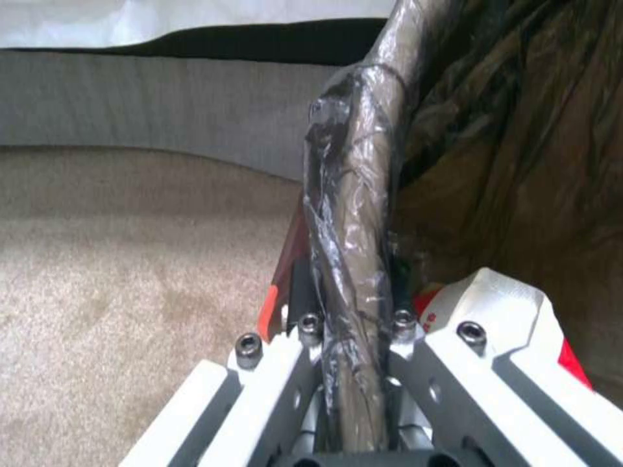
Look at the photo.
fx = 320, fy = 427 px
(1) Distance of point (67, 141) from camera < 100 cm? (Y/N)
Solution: Y.
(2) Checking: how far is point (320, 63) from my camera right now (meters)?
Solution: 0.401 m.
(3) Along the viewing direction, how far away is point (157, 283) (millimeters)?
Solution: 456 mm.
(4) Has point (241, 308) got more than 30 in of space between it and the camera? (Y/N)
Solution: N.
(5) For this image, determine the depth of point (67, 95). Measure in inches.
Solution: 20.6 in.
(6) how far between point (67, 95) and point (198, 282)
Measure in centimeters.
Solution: 33.6 cm.
